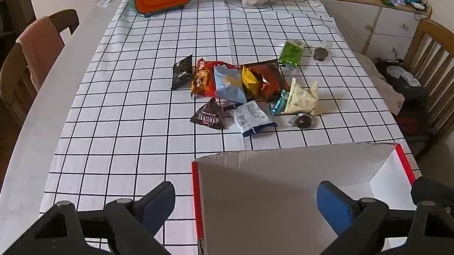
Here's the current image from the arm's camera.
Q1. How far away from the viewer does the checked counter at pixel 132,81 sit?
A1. Relative to the camera, the checked counter at pixel 132,81 sits at a depth of 54.5 centimeters.

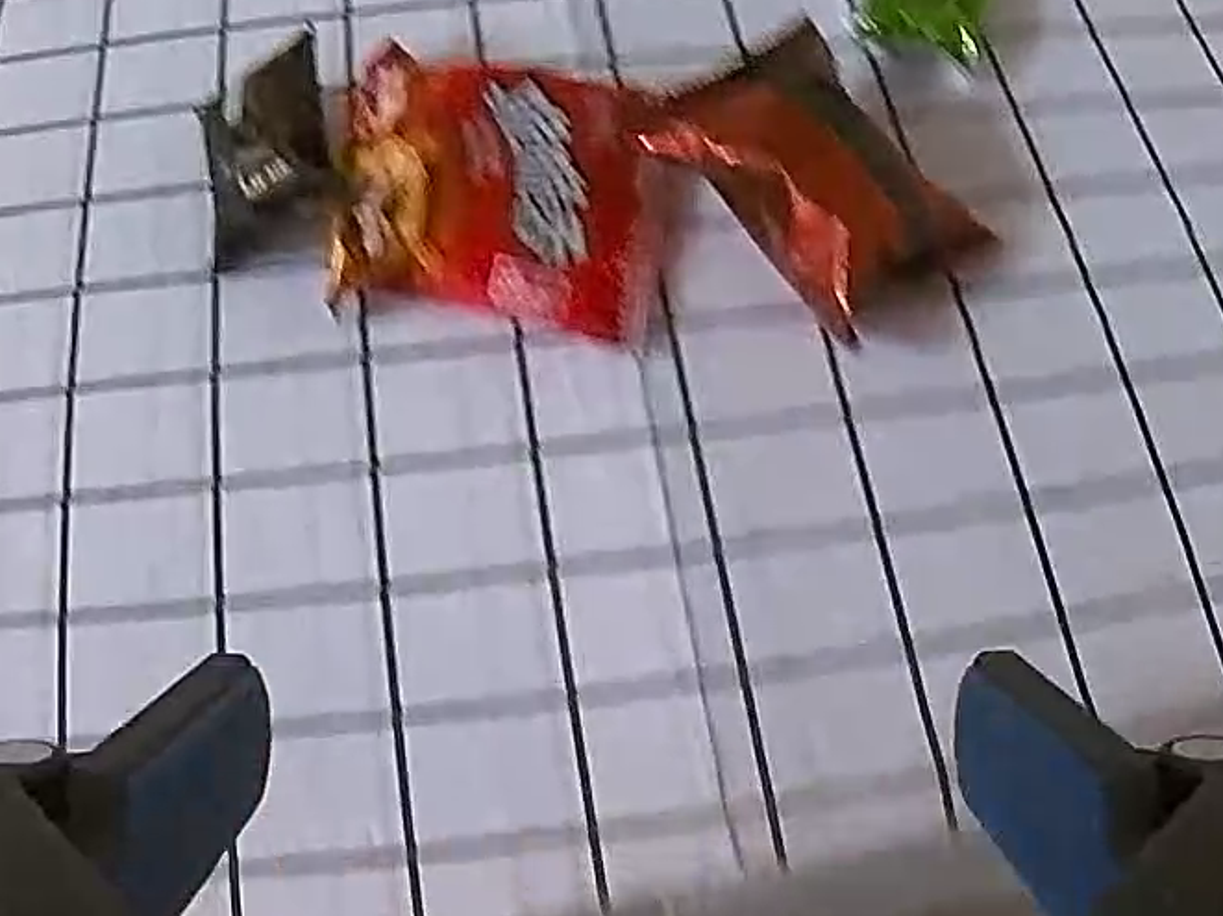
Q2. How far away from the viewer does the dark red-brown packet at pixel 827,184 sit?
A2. Relative to the camera, the dark red-brown packet at pixel 827,184 sits at a depth of 41.2 centimeters.

